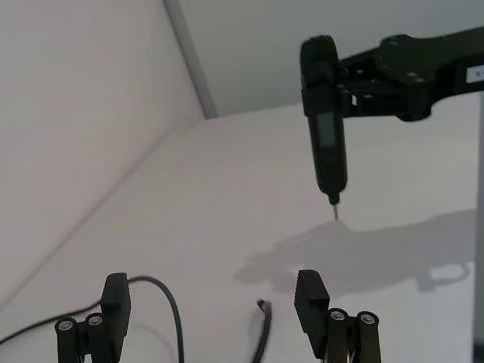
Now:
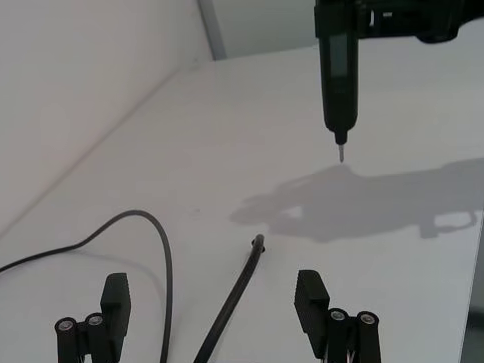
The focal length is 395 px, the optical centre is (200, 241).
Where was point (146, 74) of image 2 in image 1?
[142, 136]
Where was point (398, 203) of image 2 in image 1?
[394, 257]
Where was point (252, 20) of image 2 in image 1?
[239, 81]
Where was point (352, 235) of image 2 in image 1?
[352, 291]
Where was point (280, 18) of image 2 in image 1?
[265, 79]
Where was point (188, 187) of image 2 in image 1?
[189, 247]
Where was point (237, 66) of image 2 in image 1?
[228, 124]
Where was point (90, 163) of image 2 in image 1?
[92, 225]
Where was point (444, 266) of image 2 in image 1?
[444, 320]
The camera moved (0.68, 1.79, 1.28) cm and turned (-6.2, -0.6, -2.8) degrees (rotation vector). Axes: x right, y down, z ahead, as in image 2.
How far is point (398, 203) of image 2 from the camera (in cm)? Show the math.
Match in image 1: (394, 257)
Lens distortion: small
Corrected for the turn = (394, 257) rotated by (6.2, 0.6, 2.8) degrees = (399, 224)
Disparity in y = 224 − 203 = 21 px
Pixels from centre = 224 − 241 = -17 px
Depth = (focal length × move down − pixels from centre × move ahead) / disparity = (395 × 1.79 − (-17) × 1.28) / 21 = (707.05 − (-21.76)) / 21 = 728.81 / 21 = 34.7 cm
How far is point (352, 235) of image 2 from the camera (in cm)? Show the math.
Match in image 1: (352, 291)
Lens distortion: small
Corrected for the turn = (352, 291) rotated by (6.2, 0.6, 2.8) degrees = (354, 256)
Disparity in y = 256 − 235 = 21 px
Pixels from centre = 256 − 241 = 15 px
Depth = (focal length × move down − pixels from centre × move ahead) / disparity = (395 × 1.79 − 15 × 1.28) / 21 = (707.05 − 19.2) / 21 = 687.85 / 21 = 32.8 cm
